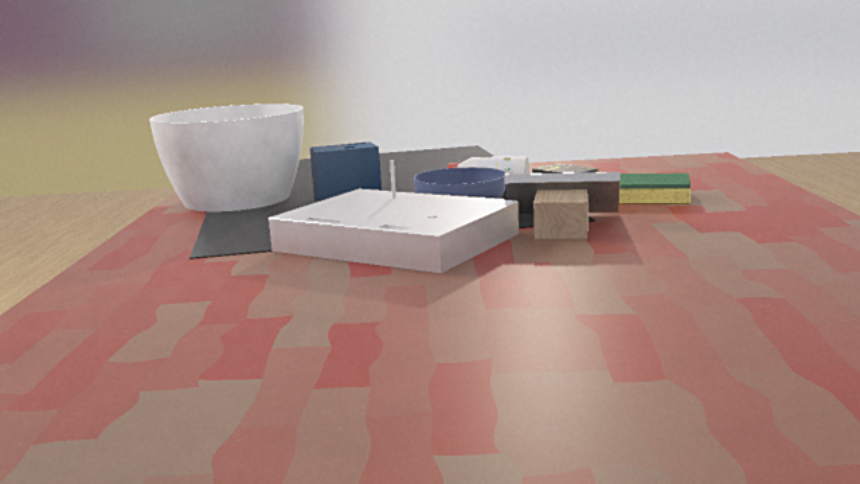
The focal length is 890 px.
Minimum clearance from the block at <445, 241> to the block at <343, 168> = 95 mm
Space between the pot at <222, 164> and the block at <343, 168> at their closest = 16 mm
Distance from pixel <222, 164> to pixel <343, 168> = 153 mm
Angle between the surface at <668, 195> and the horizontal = 90°
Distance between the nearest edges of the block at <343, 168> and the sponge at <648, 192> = 279 mm
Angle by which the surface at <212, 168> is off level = 75°
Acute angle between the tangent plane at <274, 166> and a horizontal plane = 74°
